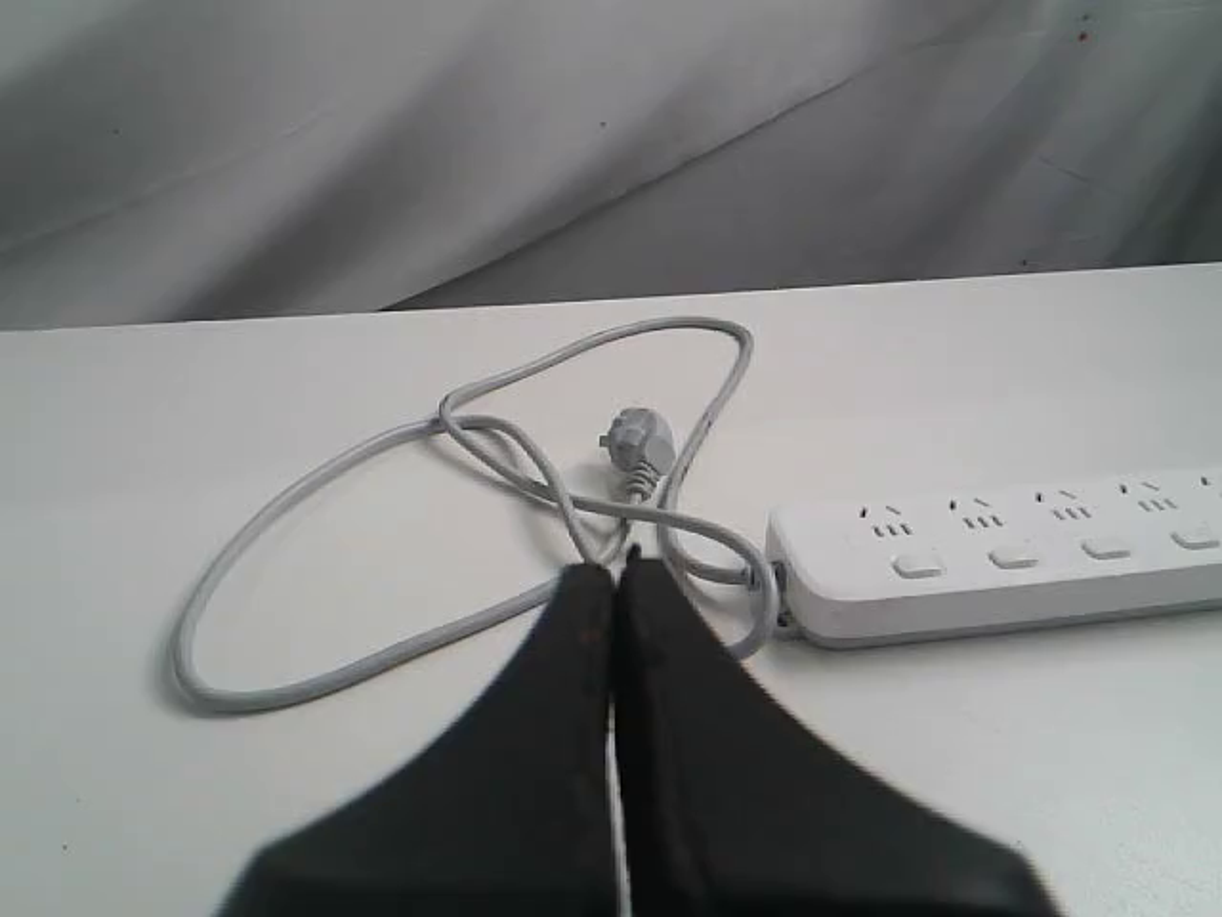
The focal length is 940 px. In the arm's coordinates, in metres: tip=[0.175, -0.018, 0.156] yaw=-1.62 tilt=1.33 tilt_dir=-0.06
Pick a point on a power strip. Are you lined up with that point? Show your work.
Power strip: at (1003, 562)
Where the gripper would land if lowered straight down: below the image
Error right in the image ≈ 0.159 m
Error up in the image ≈ 0.198 m
Image right, in the arm's axes = (cos(yaw), sin(yaw)) = (cos(-1.62), sin(-1.62)) = (-0.049, -0.999)
Image up, in the arm's axes = (-sin(yaw), cos(yaw)) = (0.999, -0.049)
Move = error right × image right + error up × image up = 0.159 × (-0.049, -0.999) + 0.198 × (0.999, -0.049) = (0.190, -0.169) m
Goal = tip + move = (0.175, -0.018) + (0.190, -0.169) = (0.365, -0.187) m
Length of the move = √(0.190² + (-0.169)²) = 0.254 m
Lined up (within 0.02 m)? 0.254 ≥ 0.02, so no
